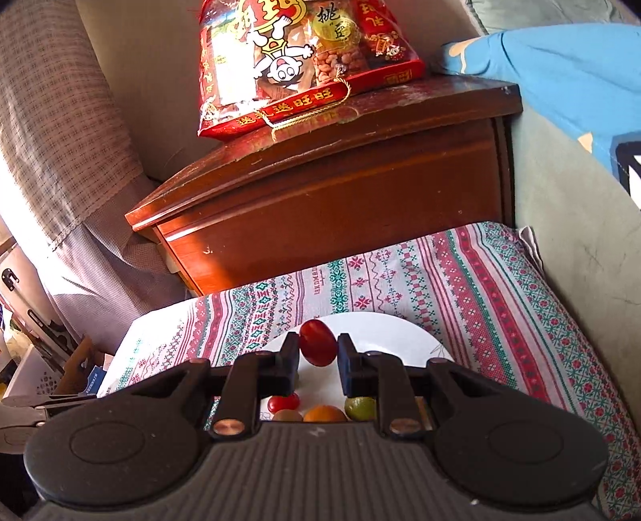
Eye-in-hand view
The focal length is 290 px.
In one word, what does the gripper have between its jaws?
Tomato

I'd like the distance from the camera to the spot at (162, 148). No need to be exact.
approx. 71 centimetres

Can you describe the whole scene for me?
A black two-jaw gripper reaches over a white plate of small round fruits in red, orange and green, set on a colorful patterned cloth. Behind it is a reddish-brown wooden cabinet with a red snack package on top. Draped fabric hangs on the left and blue fabric shows at the upper right.

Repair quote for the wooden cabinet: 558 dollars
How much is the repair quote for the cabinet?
The repair quote is 558 dollars.

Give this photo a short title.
Gripper picking small tomatoes

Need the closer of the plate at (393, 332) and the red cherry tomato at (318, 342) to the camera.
the red cherry tomato

